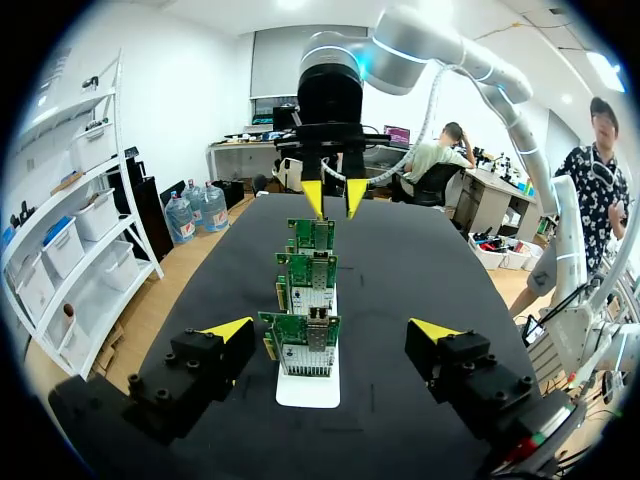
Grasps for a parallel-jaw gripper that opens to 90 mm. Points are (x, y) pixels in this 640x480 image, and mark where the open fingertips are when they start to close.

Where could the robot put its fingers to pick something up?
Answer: [[251, 329], [351, 334]]

